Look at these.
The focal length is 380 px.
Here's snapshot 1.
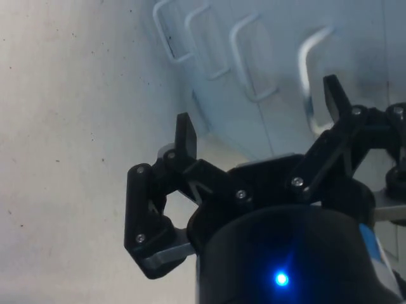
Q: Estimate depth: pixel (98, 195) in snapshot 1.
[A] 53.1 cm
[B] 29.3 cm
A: A
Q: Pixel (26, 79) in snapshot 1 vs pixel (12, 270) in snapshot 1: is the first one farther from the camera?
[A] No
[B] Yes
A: A
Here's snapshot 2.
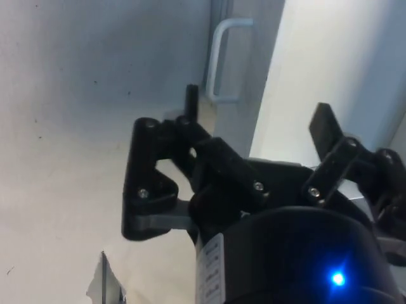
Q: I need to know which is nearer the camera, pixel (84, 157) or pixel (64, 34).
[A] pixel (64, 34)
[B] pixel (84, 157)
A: A
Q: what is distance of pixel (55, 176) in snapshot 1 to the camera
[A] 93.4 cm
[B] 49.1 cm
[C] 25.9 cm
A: B
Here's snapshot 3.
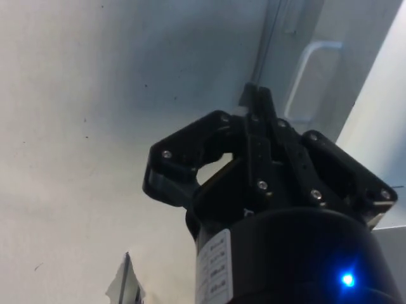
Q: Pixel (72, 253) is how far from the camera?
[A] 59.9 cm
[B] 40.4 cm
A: A
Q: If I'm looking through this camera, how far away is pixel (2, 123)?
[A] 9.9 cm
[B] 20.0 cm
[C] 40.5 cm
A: C
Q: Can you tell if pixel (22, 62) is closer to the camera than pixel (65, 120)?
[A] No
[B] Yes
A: B
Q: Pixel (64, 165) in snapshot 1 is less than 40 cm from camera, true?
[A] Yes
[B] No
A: B
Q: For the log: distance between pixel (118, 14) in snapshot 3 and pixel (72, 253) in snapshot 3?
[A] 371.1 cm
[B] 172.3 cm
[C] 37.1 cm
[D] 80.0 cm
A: C
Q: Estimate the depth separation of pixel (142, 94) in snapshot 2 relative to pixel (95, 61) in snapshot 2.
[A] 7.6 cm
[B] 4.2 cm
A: A
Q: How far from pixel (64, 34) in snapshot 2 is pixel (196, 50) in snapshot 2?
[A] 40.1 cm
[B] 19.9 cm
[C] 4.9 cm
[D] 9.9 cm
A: B
